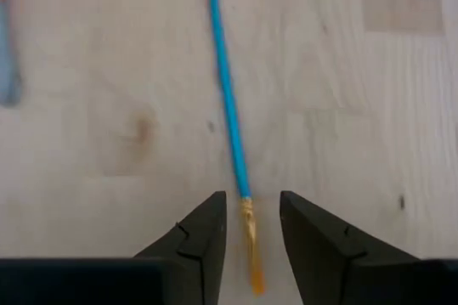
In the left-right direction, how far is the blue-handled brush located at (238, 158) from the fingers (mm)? 5 mm to the left
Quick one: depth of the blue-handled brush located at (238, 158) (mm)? approx. 129 mm
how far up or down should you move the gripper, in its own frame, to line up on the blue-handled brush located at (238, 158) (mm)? 8 mm up
